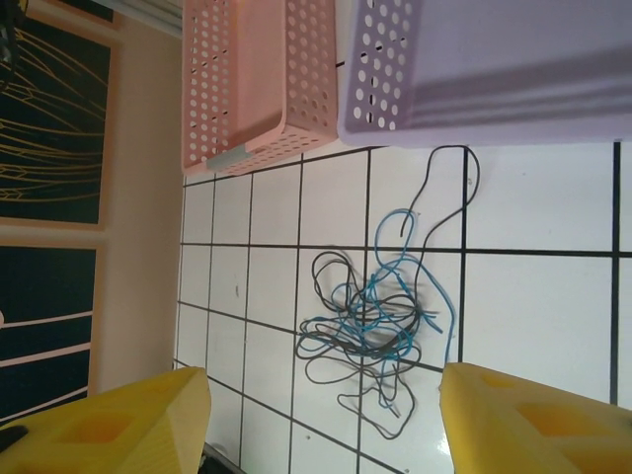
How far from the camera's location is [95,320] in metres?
0.660

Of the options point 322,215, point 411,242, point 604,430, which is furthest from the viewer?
point 322,215

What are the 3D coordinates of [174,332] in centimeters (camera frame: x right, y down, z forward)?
(-24.7, 15.9, 67.9)

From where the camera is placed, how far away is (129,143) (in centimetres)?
69.5

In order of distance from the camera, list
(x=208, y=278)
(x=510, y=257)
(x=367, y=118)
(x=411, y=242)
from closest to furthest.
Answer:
(x=510, y=257), (x=367, y=118), (x=411, y=242), (x=208, y=278)

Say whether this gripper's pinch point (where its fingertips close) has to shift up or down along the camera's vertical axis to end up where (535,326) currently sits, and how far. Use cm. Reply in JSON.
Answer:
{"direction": "down", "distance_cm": 2.6}

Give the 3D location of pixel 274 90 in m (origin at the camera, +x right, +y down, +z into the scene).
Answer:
(-0.054, -0.194, 0.499)

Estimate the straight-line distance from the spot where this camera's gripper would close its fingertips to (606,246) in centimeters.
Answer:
24.2

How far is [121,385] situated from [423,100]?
2.226ft

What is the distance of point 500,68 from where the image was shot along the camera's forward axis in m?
0.297

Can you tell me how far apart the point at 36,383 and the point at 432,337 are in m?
0.618

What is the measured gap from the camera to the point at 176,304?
67.7 cm

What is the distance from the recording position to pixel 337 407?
0.403 metres

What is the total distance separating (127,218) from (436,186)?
1.867ft

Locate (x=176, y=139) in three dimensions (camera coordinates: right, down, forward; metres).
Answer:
(-0.269, -0.196, 0.750)

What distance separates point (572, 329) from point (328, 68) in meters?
0.328

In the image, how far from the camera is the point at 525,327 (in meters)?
0.279

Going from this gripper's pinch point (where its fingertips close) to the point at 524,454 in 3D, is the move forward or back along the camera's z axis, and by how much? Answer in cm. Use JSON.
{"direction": "back", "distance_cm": 3.6}

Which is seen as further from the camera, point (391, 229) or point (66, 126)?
point (66, 126)

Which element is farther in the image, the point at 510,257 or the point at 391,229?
the point at 391,229

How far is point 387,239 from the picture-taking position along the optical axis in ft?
1.209

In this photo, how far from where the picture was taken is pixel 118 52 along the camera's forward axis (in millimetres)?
679

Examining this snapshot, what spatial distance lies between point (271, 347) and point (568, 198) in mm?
356

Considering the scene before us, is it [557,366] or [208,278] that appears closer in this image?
[557,366]

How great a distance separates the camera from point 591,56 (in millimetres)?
256

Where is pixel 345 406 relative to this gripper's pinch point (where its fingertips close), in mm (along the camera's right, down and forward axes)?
(27, 129, 291)

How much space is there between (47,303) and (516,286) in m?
0.663
